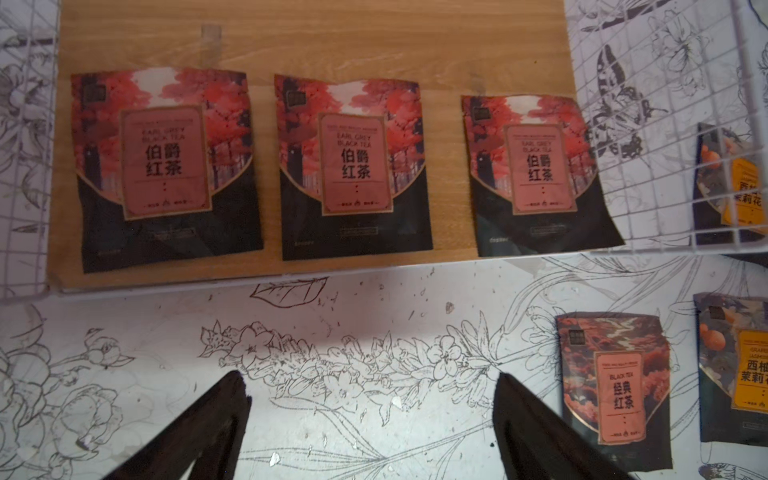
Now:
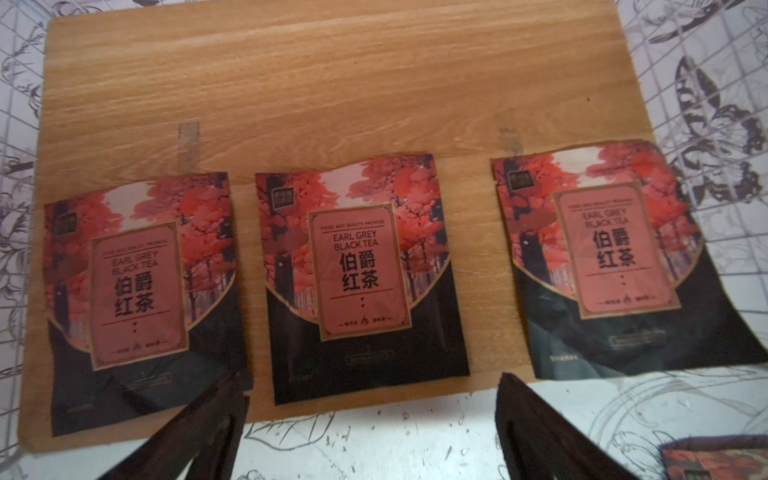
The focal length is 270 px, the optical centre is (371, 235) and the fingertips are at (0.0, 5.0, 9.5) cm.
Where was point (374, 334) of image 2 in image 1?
[364, 214]
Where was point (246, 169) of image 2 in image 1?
[263, 73]
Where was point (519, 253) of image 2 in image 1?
[475, 167]
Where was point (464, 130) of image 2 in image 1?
[443, 69]
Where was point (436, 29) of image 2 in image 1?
out of view
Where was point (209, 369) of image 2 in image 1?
[228, 229]
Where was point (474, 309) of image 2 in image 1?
[439, 205]
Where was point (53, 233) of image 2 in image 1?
[82, 100]
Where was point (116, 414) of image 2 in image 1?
[144, 258]
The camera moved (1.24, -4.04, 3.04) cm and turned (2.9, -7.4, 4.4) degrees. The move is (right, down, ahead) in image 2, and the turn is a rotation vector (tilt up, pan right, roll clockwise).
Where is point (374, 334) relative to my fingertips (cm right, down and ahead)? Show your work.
Same point in image 1: (364, 214)
Lens distortion: small, but non-square pixels can throw off triangulation
Depth by eye ≈ 10.7 cm
Right of the camera ≈ 0.1 cm
Down from the camera ≈ 3.7 cm
Offset = (right, down, depth) − fingertips = (0.1, 3.7, 10.7) − (0.0, 5.0, 9.5) = (0.1, -1.3, 1.2) cm
Between the fingers? no
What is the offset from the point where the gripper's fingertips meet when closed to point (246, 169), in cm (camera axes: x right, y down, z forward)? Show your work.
Same point in image 1: (263, 73)
Lens distortion: small, but non-square pixels can throw off triangulation
Depth by eye ≈ 12.0 cm
Right of the camera = (x − centre x) × depth ÷ focal length = (246 − 371) × 12.0 ÷ 270 = -5.6 cm
Down from the camera = (y − centre y) × depth ÷ focal length = (169 − 235) × 12.0 ÷ 270 = -2.9 cm
Offset = (right, down, depth) − fingertips = (-5.6, -2.9, 12.0) − (0.0, 5.0, 9.5) = (-5.6, -7.9, 2.5) cm
Between the fingers? no
